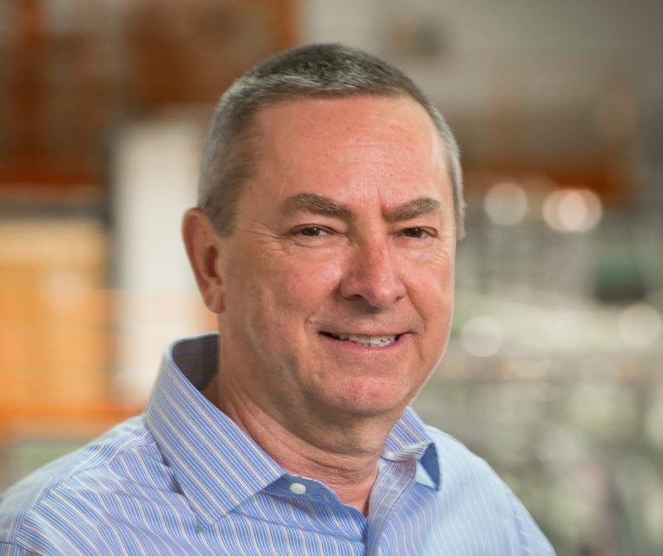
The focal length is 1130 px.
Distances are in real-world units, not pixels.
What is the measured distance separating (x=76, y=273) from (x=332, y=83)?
1003cm

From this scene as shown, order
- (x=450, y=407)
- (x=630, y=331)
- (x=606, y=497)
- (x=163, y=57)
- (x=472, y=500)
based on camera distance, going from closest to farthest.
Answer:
(x=472, y=500) → (x=606, y=497) → (x=450, y=407) → (x=630, y=331) → (x=163, y=57)

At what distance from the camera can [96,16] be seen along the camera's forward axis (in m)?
12.1

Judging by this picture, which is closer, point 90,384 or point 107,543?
point 107,543

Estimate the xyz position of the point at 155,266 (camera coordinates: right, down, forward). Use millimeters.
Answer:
(-1622, -107, 10375)

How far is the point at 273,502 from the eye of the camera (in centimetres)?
141

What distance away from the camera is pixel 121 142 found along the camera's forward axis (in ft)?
36.0

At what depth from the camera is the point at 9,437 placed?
23.9 ft

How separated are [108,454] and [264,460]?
7.6 inches

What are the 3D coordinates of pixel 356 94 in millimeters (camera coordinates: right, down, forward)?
(32, -236, 1446)

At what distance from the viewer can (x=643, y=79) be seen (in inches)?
554

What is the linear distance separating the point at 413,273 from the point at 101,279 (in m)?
9.93

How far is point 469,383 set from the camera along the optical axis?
501 cm

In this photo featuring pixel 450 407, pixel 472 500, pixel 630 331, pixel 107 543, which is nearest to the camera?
pixel 107 543

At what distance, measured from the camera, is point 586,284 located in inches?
477

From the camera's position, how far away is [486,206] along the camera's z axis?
928 centimetres

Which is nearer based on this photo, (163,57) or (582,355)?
(582,355)

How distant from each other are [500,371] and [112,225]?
6.74 metres

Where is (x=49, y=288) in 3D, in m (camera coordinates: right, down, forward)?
(-2.75, 0.11, 10.98)

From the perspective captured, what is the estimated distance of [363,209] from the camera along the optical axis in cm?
137

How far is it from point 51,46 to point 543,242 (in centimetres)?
608

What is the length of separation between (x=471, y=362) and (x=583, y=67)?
910 centimetres

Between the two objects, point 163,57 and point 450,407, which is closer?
point 450,407
